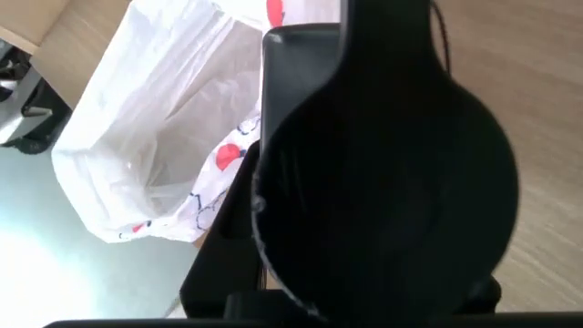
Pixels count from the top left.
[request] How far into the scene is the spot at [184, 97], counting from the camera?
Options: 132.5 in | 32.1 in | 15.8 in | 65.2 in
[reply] 15.8 in
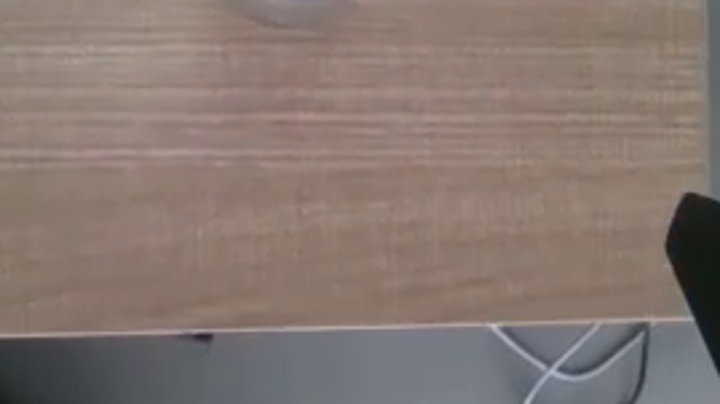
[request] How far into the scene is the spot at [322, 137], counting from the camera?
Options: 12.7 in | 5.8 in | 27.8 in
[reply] 12.7 in
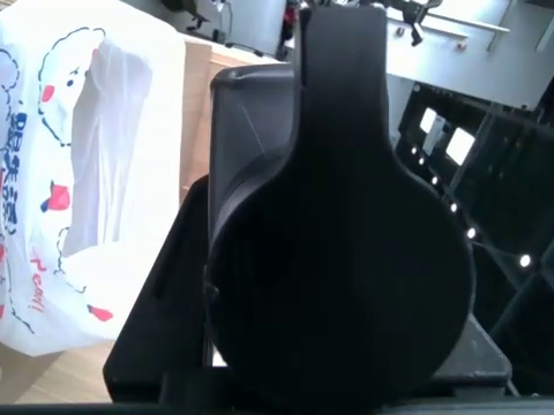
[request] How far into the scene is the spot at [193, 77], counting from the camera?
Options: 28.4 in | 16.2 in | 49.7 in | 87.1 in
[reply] 28.4 in
